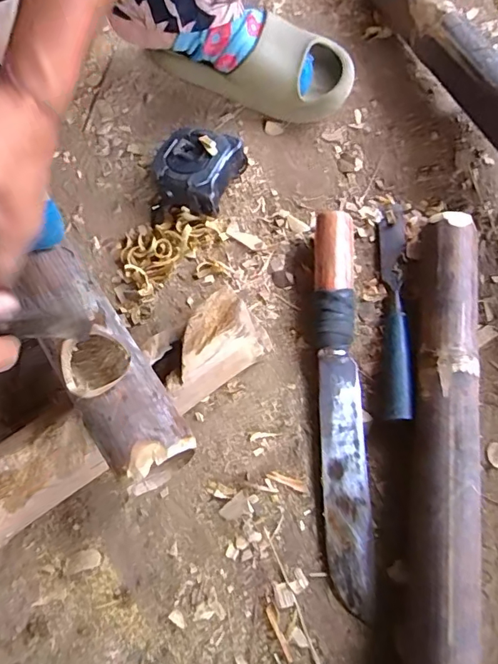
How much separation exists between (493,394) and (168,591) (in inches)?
12.86

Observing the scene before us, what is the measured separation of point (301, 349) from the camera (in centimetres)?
44.5

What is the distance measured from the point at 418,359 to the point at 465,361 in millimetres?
37

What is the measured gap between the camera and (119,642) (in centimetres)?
37.2

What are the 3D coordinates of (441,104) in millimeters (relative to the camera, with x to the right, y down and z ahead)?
(215, -255, 533)

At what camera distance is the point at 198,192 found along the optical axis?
46.1 centimetres

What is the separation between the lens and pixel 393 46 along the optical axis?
0.566 meters

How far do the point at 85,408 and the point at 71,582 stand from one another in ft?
0.507

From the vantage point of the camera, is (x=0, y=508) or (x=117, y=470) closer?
(x=117, y=470)

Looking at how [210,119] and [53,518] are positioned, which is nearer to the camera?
[53,518]

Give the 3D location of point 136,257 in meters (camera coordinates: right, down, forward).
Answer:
(-0.114, -0.075, 0.480)

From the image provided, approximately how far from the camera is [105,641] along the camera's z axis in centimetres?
37.3

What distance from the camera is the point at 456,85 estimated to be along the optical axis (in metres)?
0.486

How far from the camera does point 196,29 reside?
49.1 centimetres

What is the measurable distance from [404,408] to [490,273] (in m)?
0.182

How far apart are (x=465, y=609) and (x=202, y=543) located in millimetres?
200

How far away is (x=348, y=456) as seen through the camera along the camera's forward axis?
1.324 feet

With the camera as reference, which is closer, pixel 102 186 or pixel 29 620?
pixel 29 620

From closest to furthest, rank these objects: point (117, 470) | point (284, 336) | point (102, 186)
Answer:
point (117, 470) < point (284, 336) < point (102, 186)

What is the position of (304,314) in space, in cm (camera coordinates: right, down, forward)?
(5.4, -1.7, 45.5)

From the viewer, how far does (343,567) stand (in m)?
0.378

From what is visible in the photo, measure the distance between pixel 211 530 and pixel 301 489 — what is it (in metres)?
0.082

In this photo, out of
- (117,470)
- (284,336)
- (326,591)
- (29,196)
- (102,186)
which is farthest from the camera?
(102,186)
